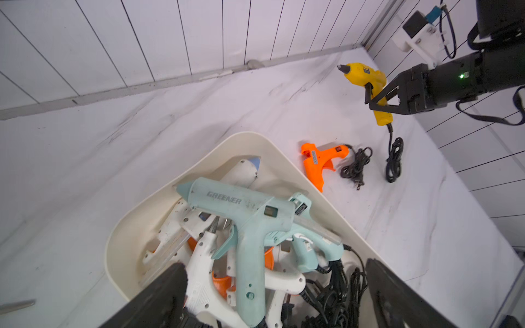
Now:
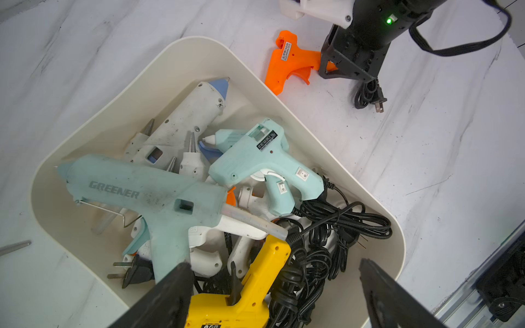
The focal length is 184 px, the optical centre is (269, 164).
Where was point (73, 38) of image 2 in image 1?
[143, 122]
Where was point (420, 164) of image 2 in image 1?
[403, 257]
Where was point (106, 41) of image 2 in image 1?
[168, 128]
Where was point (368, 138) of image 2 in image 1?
[360, 229]
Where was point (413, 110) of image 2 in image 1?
[392, 210]
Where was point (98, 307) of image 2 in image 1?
out of view
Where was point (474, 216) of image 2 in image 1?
[452, 313]
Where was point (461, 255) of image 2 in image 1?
out of view
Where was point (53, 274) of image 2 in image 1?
out of view
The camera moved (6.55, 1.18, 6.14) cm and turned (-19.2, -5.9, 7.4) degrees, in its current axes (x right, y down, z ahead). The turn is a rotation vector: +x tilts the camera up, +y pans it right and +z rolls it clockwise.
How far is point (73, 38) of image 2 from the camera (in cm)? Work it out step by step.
Same point in image 1: (143, 122)
Lens distortion: small, but non-square pixels can throw off triangulation
Depth ≈ 25.8 cm
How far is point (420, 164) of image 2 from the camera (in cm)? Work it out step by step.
Same point in image 1: (403, 257)
Lens distortion: small, but non-square pixels can throw off triangulation
Depth ≈ 31.3 cm
